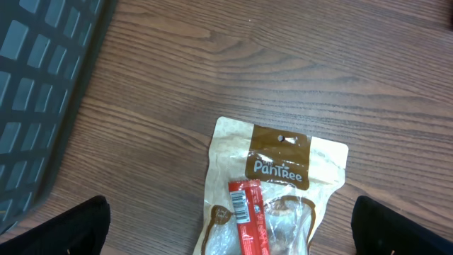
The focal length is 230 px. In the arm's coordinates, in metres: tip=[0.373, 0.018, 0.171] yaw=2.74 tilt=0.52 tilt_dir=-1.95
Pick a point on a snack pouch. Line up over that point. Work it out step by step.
Snack pouch: pixel (296, 161)
Going straight down, the gripper lands at: (227, 168)
Error right in the image ~ 0.077 m
Error up in the image ~ 0.008 m
Image right, in the arm's axes = (cos(yaw), sin(yaw)) = (cos(2.74), sin(2.74)) = (-0.920, 0.391)
Image up, in the arm's axes = (-sin(yaw), cos(yaw)) = (-0.391, -0.920)
Move = error right * image right + error up * image up = 0.077 * (-0.920, 0.391) + 0.008 * (-0.391, -0.920) = (-0.074, 0.023) m
Target = tip + move = (0.373, 0.018) + (-0.074, 0.023) = (0.299, 0.041) m
Length of the move = sqrt((-0.074)**2 + 0.023**2) = 0.077 m
Lined up already (within 0.02 m)? 0.077 >= 0.02, so no
